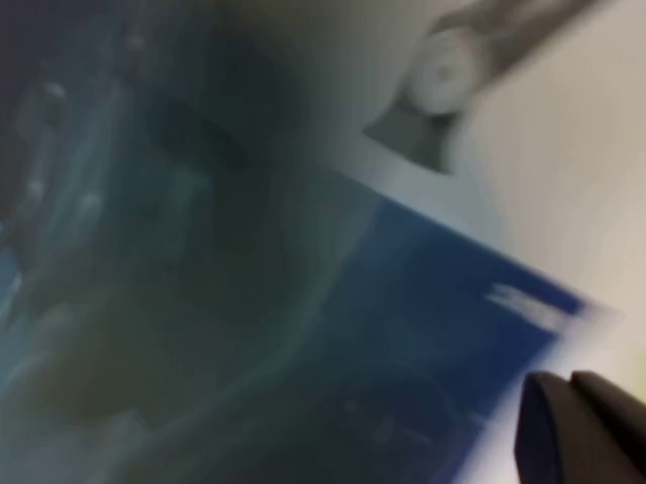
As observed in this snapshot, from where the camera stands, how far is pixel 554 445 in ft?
0.31

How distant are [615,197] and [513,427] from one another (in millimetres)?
60

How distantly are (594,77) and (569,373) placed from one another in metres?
0.07

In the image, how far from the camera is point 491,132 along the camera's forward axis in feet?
0.46

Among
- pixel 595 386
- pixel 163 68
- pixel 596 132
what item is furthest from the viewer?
pixel 163 68

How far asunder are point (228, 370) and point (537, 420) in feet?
0.29

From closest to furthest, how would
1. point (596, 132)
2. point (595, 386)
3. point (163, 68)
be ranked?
point (595, 386)
point (596, 132)
point (163, 68)

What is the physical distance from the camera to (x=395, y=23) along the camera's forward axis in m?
0.14

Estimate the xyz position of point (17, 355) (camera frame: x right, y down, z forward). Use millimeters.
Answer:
(-89, 29, 181)

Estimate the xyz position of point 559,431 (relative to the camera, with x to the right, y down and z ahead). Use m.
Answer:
(0.036, 0.027, 0.094)

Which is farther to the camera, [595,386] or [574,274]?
[574,274]

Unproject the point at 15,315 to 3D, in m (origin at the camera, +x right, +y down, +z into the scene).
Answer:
(-0.089, 0.017, 0.180)

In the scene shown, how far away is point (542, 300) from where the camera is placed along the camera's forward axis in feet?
0.48

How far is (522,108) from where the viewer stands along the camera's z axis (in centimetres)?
13.6

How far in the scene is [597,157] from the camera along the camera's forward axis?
13.4cm

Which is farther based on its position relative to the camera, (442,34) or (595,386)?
(442,34)

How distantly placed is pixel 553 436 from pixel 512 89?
77mm

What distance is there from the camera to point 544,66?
0.437 ft

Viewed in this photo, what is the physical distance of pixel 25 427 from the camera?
0.603 feet

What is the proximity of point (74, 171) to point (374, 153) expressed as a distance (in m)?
0.09

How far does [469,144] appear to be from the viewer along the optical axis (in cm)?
14.3

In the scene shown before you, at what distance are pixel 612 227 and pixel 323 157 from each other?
0.07 metres

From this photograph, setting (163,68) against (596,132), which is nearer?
(596,132)
